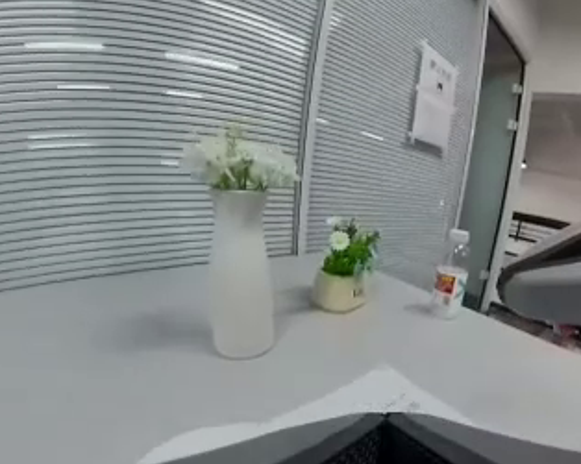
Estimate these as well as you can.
1. How far off is point (520,106) from whoever took this picture? Measure in mm.
1866 millimeters
2. Distance between point (407,60) and point (493,130) please
Measure in mm.
1564 millimeters
3. What's the depth of point (400,379) in this frame? Measure in mm.
311 millimeters
4. I'd like to know which is nearer the camera: point (354,109) or point (493,130).
point (354,109)
5. Estimate, in the real 3D scene, the distance from point (396,126) to point (400,379). Measure in mm.
1163 millimeters
6. what depth is point (407,60) at
Measure in mm.
1137 millimeters
